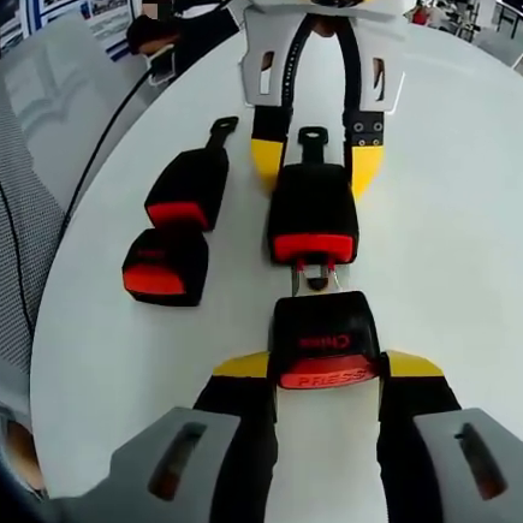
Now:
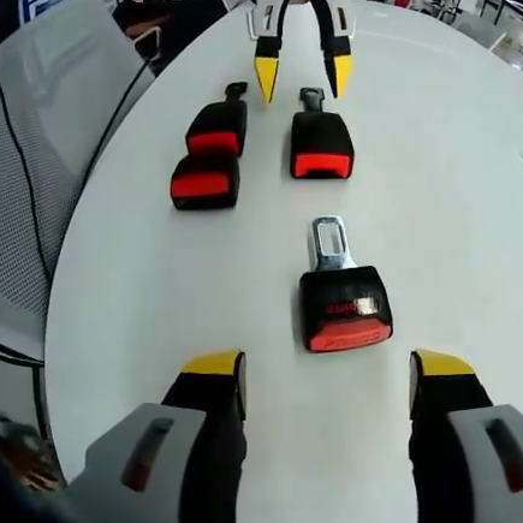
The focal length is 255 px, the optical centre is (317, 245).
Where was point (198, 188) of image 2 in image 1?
[152, 285]
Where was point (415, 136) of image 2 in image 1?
[442, 190]
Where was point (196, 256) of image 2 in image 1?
[156, 363]
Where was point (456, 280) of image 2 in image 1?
[477, 401]
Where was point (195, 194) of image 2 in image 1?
[149, 291]
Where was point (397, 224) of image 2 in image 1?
[411, 332]
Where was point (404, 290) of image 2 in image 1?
hidden
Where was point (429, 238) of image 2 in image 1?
[452, 348]
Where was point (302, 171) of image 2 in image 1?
[286, 255]
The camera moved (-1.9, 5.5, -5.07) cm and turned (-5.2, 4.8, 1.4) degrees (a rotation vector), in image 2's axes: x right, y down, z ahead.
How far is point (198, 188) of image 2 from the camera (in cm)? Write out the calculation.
Match in image 1: (152, 285)
Lens distortion: too large to triangulate
Depth by eye: about 16.7 cm
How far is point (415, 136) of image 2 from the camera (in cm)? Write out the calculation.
Match in image 1: (442, 190)
Lens distortion: too large to triangulate
Depth by eye: about 26.1 cm
